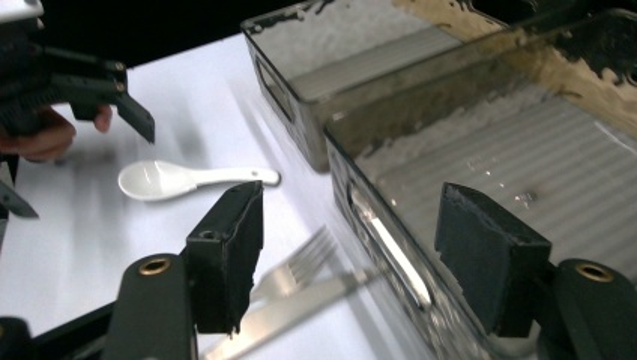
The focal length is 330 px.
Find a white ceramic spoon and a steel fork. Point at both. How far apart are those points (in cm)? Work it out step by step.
White ceramic spoon: at (153, 180), depth ≈ 28.5 cm
Steel fork: at (290, 276), depth ≈ 22.2 cm
Gap in the image plane ≈ 14.1 cm
Depth gap = 28.5 - 22.2 = 6.3 cm
Total distance = √(gap in the image plane² + depth gap²) = √(14.1² + 6.3²) = 15.4 cm
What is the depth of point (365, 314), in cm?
20.3
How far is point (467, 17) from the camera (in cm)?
38.2
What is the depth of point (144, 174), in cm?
28.5
